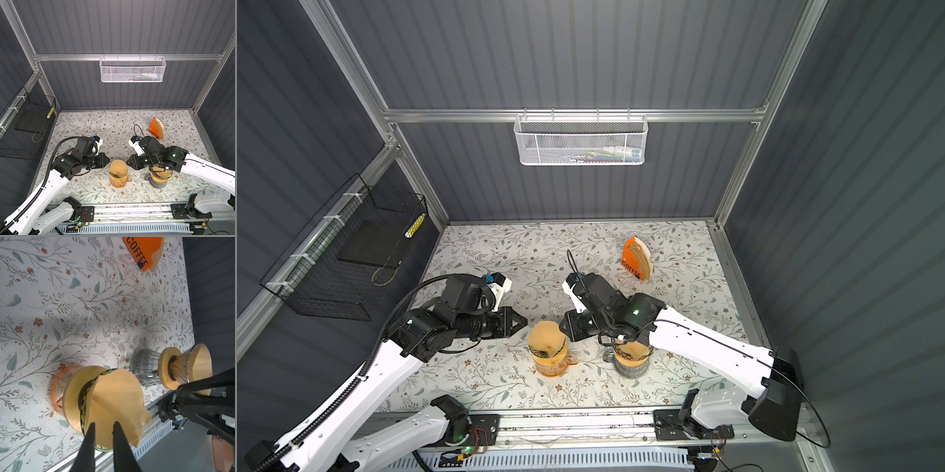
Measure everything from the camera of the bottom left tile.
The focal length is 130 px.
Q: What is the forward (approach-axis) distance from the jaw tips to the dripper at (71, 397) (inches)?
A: Approx. 3.3 inches
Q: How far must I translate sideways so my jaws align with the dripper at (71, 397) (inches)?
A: 1.8 inches left
